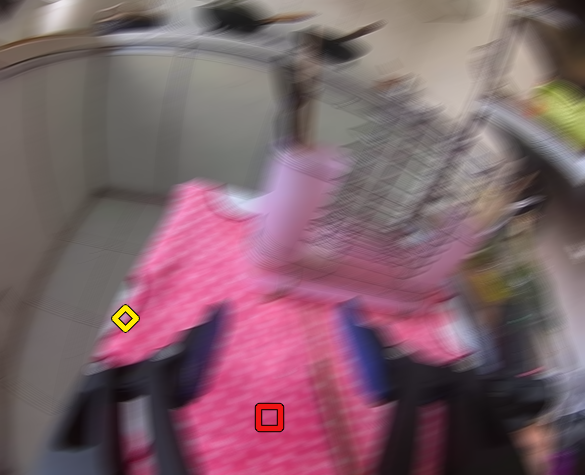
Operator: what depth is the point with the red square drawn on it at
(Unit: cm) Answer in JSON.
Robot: {"result_cm": 16.8}
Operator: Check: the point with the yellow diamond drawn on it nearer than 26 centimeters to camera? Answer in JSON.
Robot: {"result": true}
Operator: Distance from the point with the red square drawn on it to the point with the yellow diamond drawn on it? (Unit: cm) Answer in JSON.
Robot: {"result_cm": 16.3}
